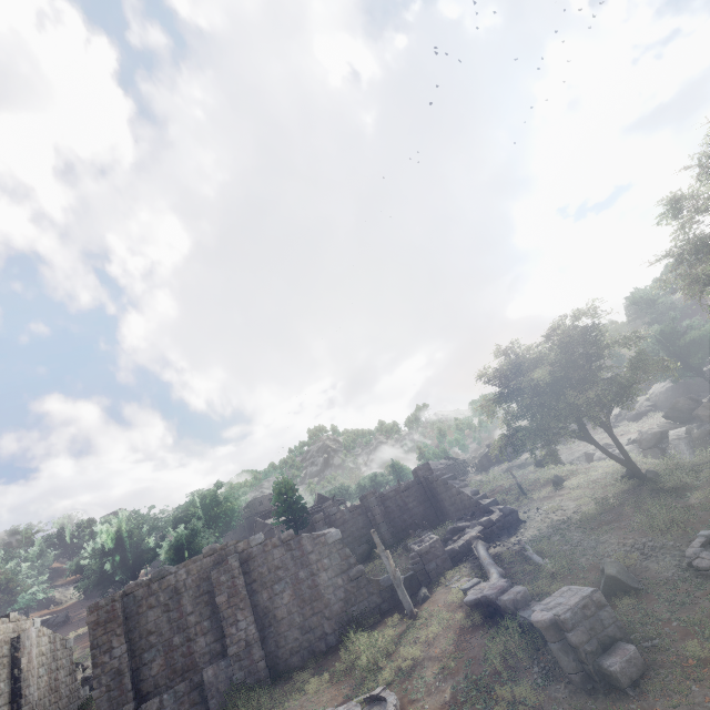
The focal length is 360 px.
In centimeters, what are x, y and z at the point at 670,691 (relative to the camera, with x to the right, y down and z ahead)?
(632, 674, 711)

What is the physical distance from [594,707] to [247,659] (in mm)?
13235

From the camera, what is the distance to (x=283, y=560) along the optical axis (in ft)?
56.3

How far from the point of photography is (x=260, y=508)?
7506cm

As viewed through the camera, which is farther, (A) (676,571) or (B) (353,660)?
(B) (353,660)

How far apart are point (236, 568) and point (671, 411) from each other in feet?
185

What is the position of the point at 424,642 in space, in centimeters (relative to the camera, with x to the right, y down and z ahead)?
(245, 1017, 1254)

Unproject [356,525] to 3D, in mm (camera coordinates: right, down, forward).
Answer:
(126, 12862, 26812)

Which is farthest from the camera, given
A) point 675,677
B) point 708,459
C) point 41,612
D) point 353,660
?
point 41,612

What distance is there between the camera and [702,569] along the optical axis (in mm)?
9695

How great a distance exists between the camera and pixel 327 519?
2653 centimetres

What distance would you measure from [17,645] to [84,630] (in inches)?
1553

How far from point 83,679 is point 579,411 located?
35.9m

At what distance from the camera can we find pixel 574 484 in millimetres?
22250

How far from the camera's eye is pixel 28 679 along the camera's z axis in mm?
17469

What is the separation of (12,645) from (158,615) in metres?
8.98

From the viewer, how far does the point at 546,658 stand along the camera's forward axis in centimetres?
923

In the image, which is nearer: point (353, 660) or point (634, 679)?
point (634, 679)

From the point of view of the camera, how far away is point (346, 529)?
26.6 m

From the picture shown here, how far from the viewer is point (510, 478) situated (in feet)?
100

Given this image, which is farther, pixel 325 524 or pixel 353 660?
pixel 325 524

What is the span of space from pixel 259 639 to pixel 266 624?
2.24 ft

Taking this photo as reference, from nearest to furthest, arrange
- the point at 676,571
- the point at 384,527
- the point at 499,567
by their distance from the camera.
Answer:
1. the point at 676,571
2. the point at 499,567
3. the point at 384,527
